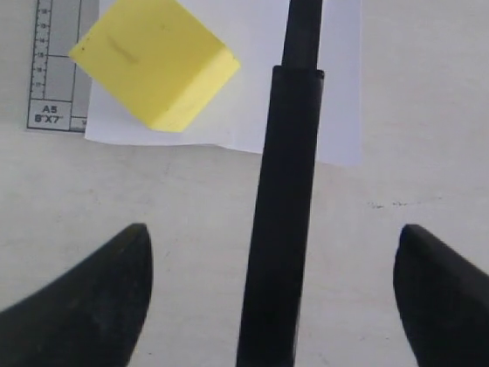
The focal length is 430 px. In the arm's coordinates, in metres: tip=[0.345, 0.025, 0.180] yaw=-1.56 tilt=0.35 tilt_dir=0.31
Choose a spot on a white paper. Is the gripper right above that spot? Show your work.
White paper: at (340, 79)
Where the gripper would land: (280, 239)
Offset right in the image ≈ 0.028 m
Offset up in the image ≈ 0.069 m
Image right, in the arm's axes = (cos(yaw), sin(yaw)) = (cos(-1.56), sin(-1.56)) = (0.011, -1.000)
Image up, in the arm's axes = (-sin(yaw), cos(yaw)) = (1.000, 0.011)
Move = offset right · image right + offset up · image up = 0.028 · (0.011, -1.000) + 0.069 · (1.000, 0.011) = (0.069, -0.027) m
New position = tip + move = (0.345, 0.025) + (0.069, -0.027) = (0.414, -0.002) m
Distance to move = √(0.069² + (-0.027)²) = 0.074 m
Lined up (within 0.02 m)? 0.074 ≥ 0.02, so no
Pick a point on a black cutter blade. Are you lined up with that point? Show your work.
Black cutter blade: at (288, 211)
Where the gripper would land: (280, 239)
Offset right in the image ≈ 0.003 m
Offset up in the image ≈ 0.008 m
Image right, in the arm's axes = (cos(yaw), sin(yaw)) = (cos(-1.56), sin(-1.56)) = (0.011, -1.000)
Image up, in the arm's axes = (-sin(yaw), cos(yaw)) = (1.000, 0.011)
Move = offset right · image right + offset up · image up = 0.003 · (0.011, -1.000) + 0.008 · (1.000, 0.011) = (0.008, -0.003) m
New position = tip + move = (0.345, 0.025) + (0.008, -0.003) = (0.353, 0.022) m
Distance to move = √(0.008² + (-0.003)²) = 0.009 m
Lined up (within 0.02 m)? 0.009 < 0.02, so yes
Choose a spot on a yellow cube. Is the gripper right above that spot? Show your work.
Yellow cube: at (153, 52)
Where the gripper would land: (280, 239)
Offset right in the image ≈ -0.074 m
Offset up in the image ≈ 0.075 m
Image right, in the arm's axes = (cos(yaw), sin(yaw)) = (cos(-1.56), sin(-1.56)) = (0.011, -1.000)
Image up, in the arm's axes = (-sin(yaw), cos(yaw)) = (1.000, 0.011)
Move = offset right · image right + offset up · image up = -0.074 · (0.011, -1.000) + 0.075 · (1.000, 0.011) = (0.074, 0.075) m
New position = tip + move = (0.345, 0.025) + (0.074, 0.075) = (0.419, 0.100) m
Distance to move = √(0.074² + 0.075²) = 0.105 m
Lined up (within 0.02 m)? 0.105 ≥ 0.02, so no
